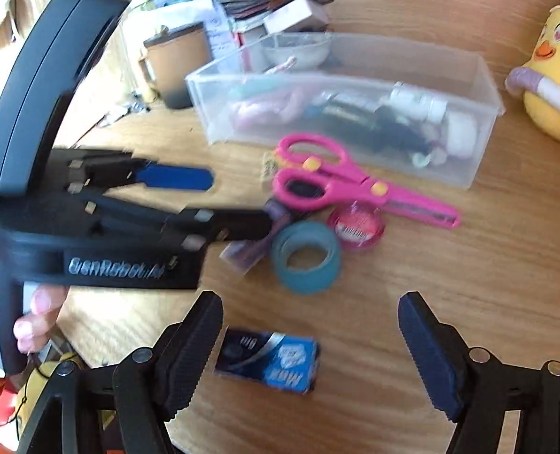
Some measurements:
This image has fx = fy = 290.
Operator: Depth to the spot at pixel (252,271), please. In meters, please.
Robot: About 0.176 m from the camera.
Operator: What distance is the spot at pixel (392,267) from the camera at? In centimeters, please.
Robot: It's about 16.1 cm away.
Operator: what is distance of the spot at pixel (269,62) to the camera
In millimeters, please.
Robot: Close to 331 mm.
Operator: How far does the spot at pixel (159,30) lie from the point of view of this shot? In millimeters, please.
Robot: 340 mm from the camera.
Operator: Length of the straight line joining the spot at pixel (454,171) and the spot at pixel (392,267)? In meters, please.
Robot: They're about 0.093 m apart.
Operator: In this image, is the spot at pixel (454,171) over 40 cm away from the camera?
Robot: no
